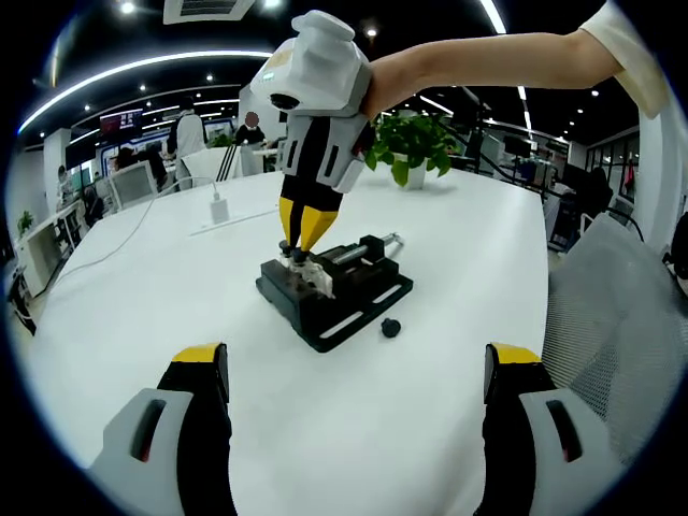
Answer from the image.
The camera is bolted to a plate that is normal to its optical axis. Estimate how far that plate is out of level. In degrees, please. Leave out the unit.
60

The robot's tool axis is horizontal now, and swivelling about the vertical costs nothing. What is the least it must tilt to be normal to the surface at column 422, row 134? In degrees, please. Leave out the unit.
21

